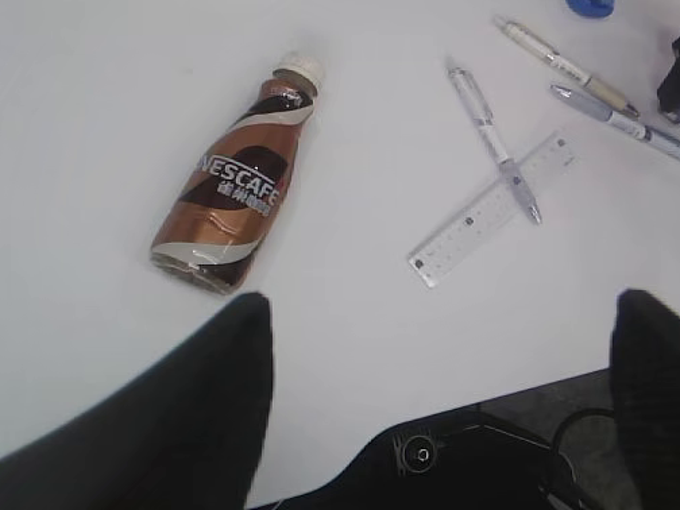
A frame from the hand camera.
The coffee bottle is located 301 millimeters from the end effector's fingertips.
